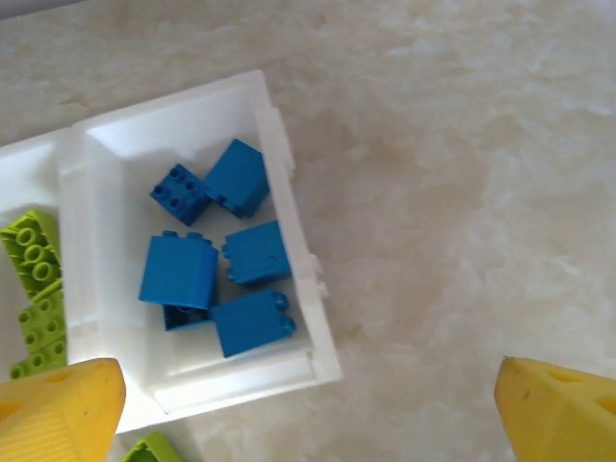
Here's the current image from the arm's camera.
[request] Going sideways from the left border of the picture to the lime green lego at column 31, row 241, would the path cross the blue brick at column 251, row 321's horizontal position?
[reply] No.
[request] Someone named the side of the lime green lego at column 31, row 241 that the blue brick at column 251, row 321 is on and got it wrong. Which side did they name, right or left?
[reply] Left.
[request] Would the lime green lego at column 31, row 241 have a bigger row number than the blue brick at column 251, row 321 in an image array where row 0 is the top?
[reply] No.
